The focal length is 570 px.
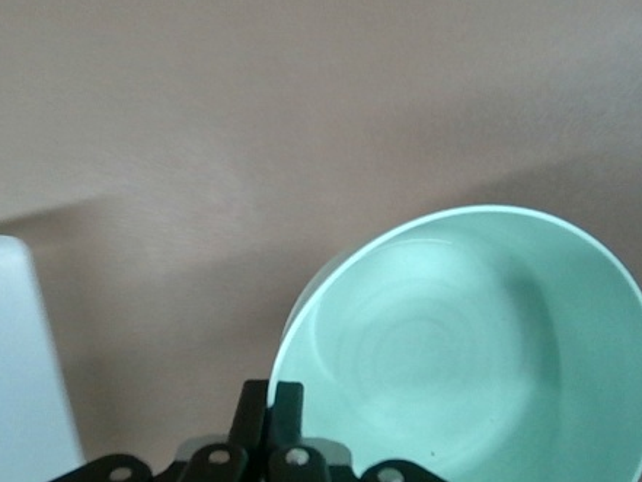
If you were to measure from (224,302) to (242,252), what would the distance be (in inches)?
1.10

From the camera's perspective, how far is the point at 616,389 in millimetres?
177

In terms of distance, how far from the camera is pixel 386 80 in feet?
0.923

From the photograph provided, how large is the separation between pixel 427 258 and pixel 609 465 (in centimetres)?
8.6

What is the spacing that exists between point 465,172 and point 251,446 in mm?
197

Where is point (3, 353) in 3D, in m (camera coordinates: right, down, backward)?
(-0.153, 0.054, -0.268)

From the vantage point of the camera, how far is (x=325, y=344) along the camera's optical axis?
212mm

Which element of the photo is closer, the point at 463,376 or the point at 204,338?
the point at 463,376

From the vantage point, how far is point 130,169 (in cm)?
29.1

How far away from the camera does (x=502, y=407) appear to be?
0.211m

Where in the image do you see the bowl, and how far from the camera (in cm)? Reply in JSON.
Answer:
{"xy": [478, 361], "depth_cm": 21.4}

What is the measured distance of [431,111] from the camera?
28.2cm

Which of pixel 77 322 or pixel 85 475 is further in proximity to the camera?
pixel 77 322

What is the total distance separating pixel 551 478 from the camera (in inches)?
7.35

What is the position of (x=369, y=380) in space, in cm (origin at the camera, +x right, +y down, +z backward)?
(1.8, 5.3, -21.6)

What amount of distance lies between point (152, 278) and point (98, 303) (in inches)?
1.30

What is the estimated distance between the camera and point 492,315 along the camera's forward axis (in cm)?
21.1

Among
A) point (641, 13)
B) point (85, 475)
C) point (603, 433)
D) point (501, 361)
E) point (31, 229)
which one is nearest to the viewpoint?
point (85, 475)
